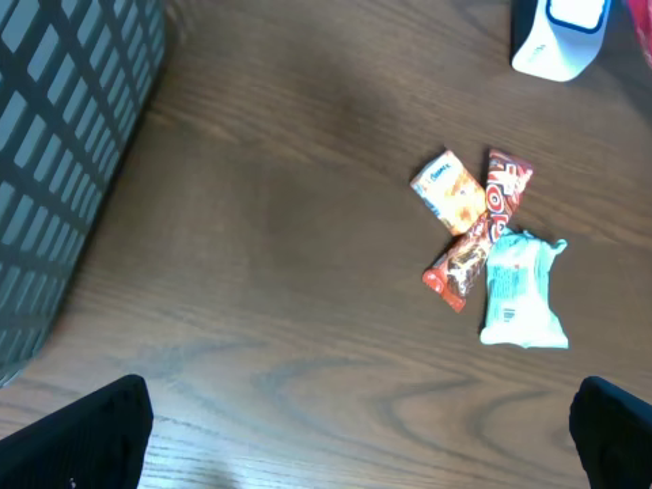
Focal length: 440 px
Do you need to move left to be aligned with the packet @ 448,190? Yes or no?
No.
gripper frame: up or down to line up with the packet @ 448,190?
Down.
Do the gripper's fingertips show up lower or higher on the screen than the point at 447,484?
Higher.
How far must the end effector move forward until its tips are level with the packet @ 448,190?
0.366m forward.
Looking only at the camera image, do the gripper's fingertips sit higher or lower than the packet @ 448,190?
Lower.
